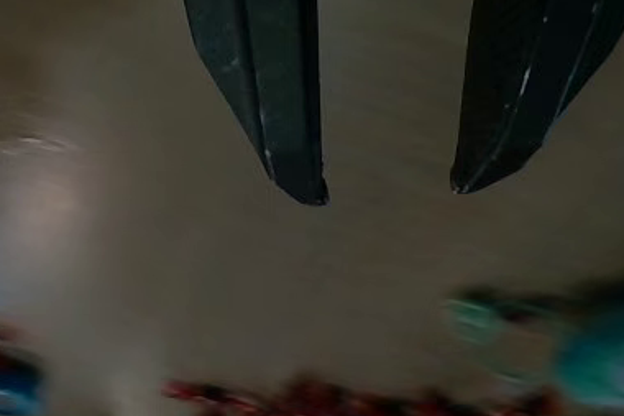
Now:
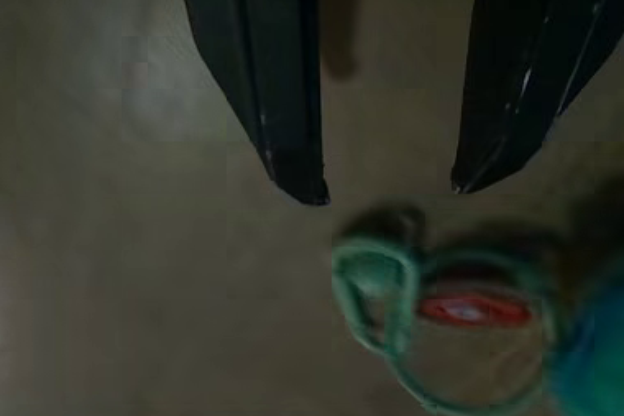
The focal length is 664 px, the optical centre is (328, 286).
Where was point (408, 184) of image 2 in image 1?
[487, 279]
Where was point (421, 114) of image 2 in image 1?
[496, 259]
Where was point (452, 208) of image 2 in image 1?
[508, 284]
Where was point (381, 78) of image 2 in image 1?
[479, 249]
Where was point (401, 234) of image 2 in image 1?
[482, 294]
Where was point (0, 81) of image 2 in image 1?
[312, 246]
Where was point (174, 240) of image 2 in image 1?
[372, 293]
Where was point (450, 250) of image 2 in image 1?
[506, 301]
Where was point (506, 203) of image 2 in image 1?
[535, 286]
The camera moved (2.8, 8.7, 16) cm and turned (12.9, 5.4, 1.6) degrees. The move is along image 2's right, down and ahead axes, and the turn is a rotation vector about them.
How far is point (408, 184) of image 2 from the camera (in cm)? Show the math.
Same point in image 1: (487, 279)
Lens distortion: small
With the camera's turn undone = (487, 279) rotated by (-12.9, -5.4, -1.6) degrees = (427, 426)
Parallax in y = 426 - 184 = 242 px
Pixels from centre = 426 - 286 = 140 px
Depth = (focal length * move down - pixels from centre * move ahead) / parallax = (664 * 8.7 - 140 * 16) / 242 = (5776.8 - 2240) / 242 = 3536.8 / 242 = 14.6 cm
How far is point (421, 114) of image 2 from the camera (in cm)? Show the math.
Same point in image 1: (496, 259)
Lens distortion: small
With the camera's turn undone = (496, 259) rotated by (-12.9, -5.4, -1.6) degrees = (434, 405)
Parallax in y = 405 - 114 = 291 px
Pixels from centre = 405 - 286 = 119 px
Depth = (focal length * move down - pixels from centre * move ahead) / parallax = (664 * 8.7 - 119 * 16) / 291 = (5776.8 - 1904) / 291 = 3872.8 / 291 = 13.3 cm
